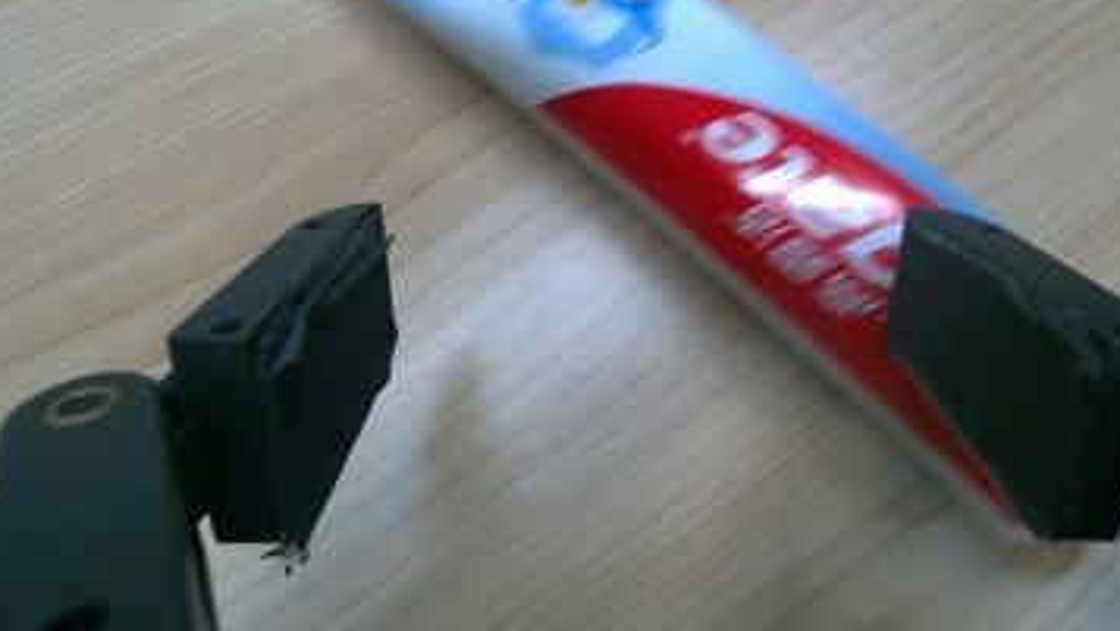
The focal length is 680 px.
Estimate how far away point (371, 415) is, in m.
0.128
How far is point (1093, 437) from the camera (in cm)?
6.7
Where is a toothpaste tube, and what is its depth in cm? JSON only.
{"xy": [757, 167], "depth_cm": 11.4}
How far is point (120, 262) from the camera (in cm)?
13.8
